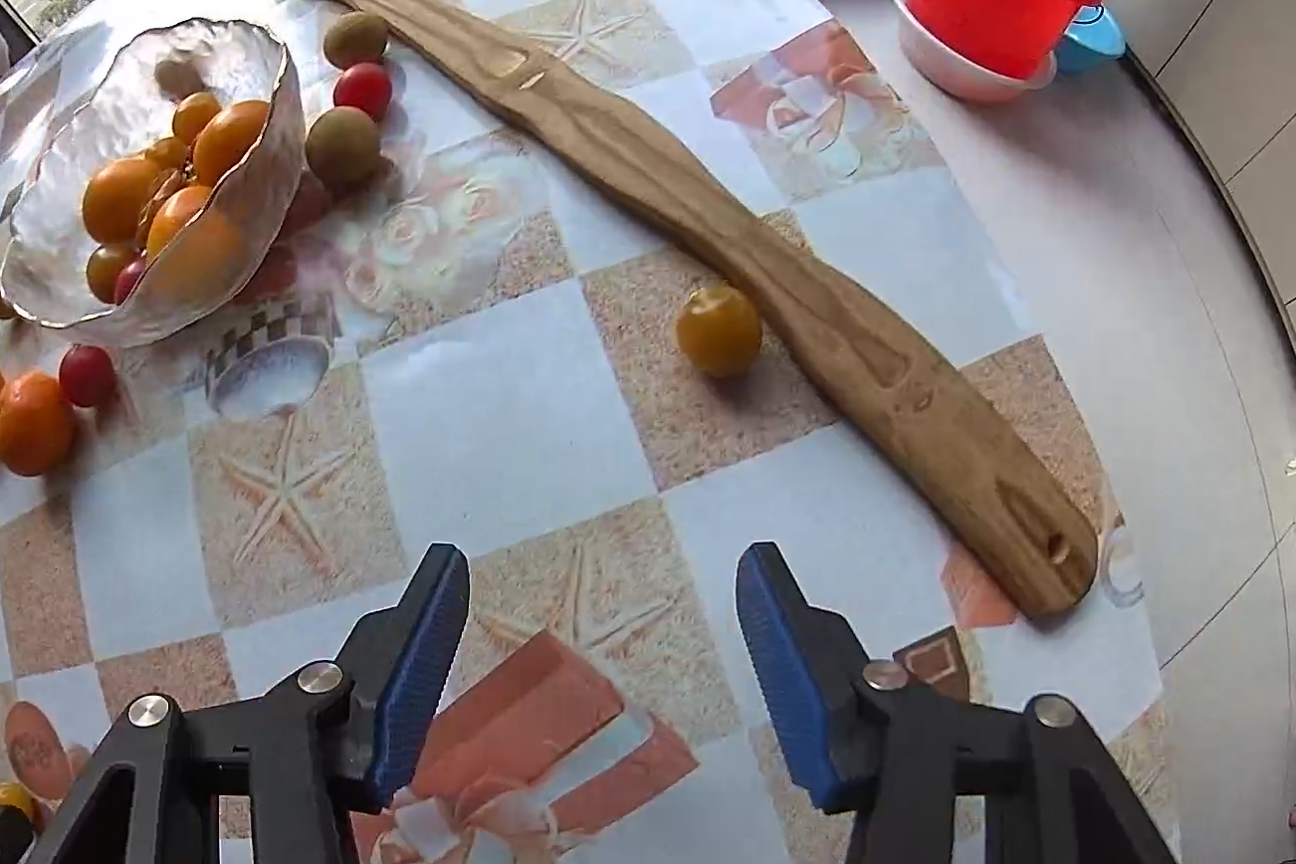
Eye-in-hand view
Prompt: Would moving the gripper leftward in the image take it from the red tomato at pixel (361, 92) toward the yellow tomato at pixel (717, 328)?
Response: No.

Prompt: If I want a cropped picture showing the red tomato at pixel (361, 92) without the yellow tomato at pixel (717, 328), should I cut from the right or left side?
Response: Right.

